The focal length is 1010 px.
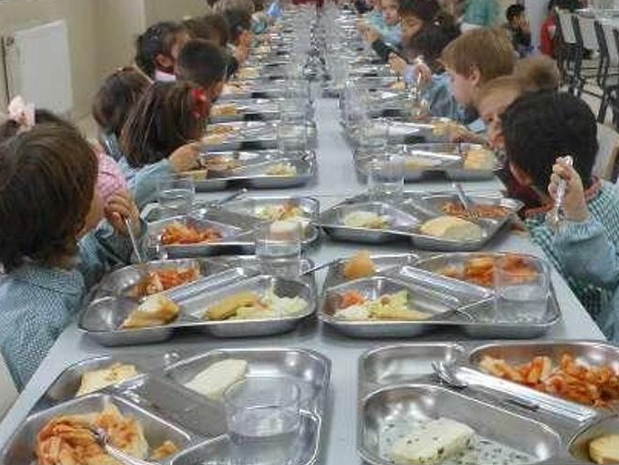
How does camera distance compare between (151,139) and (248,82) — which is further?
(248,82)

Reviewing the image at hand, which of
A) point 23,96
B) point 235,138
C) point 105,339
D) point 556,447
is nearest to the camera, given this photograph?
point 556,447

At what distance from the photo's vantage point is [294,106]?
12.3 ft

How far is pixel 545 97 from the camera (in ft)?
7.61

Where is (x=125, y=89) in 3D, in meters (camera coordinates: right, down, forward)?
(-0.63, -0.49, 3.46)

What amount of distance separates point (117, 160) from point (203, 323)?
1.74 metres

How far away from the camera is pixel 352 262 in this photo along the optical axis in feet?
6.46

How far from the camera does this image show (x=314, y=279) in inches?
77.0

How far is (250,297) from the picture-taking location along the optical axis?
182 centimetres

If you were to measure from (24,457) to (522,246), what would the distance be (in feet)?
3.86

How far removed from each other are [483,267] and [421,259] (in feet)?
0.45

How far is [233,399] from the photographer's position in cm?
138

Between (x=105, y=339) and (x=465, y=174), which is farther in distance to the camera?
(x=465, y=174)

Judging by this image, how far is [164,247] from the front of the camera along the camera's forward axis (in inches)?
86.3

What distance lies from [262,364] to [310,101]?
273 cm

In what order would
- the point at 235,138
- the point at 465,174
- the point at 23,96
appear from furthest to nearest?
the point at 23,96, the point at 235,138, the point at 465,174

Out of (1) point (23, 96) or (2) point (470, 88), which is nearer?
(2) point (470, 88)

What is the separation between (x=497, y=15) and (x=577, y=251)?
783 centimetres

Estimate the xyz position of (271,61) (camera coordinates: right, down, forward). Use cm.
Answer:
(-21, -94, 557)

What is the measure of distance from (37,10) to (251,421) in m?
6.23

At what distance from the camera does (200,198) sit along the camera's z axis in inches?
105

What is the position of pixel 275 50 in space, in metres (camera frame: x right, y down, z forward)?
(-0.20, -1.10, 6.09)

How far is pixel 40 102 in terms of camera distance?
672 cm
